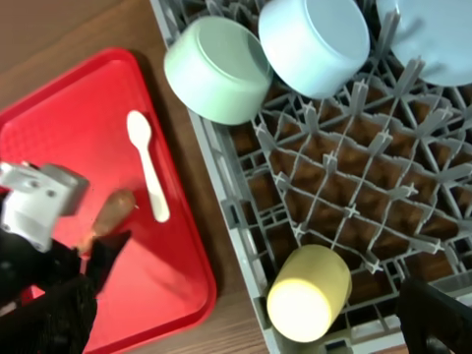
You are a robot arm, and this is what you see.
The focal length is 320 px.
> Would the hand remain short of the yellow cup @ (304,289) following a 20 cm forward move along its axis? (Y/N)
N
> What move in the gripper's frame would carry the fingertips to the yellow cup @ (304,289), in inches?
1.9 in right, 5.3 in down and 5.5 in forward
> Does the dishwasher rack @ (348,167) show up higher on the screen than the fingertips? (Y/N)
Y
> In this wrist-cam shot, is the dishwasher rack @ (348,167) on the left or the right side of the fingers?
right
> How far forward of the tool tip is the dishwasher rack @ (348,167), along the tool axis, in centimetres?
about 27.2 cm
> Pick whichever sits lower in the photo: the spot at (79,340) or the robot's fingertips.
the spot at (79,340)
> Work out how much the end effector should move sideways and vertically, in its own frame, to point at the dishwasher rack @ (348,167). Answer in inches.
4.6 in right and 2.9 in down
